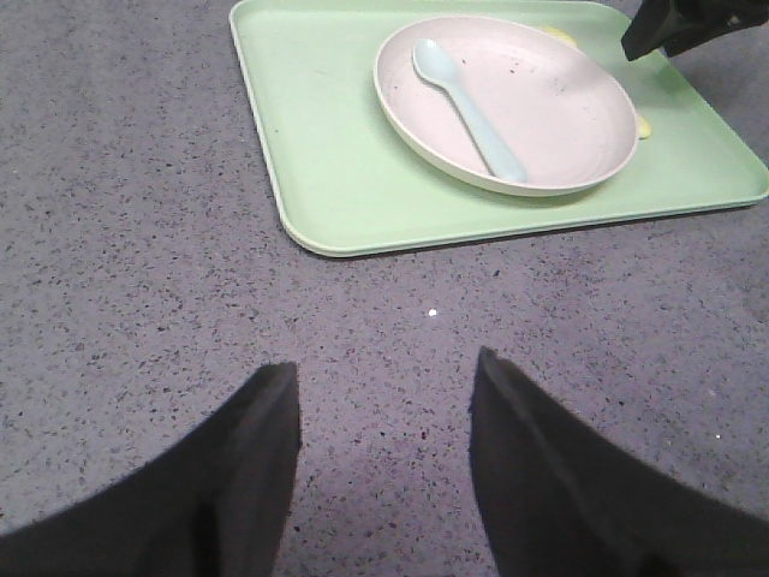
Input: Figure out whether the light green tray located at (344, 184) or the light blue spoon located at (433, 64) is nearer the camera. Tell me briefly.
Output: Closer: the light green tray
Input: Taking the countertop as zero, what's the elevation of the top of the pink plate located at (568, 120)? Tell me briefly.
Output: Its top is 3.1 cm up.
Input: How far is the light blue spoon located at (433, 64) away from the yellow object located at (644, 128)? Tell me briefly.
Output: Roughly 17.7 cm.
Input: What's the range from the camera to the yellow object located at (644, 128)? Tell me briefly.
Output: Looks like 47.4 cm.
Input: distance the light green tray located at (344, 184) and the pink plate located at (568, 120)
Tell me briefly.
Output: roughly 19.6 cm
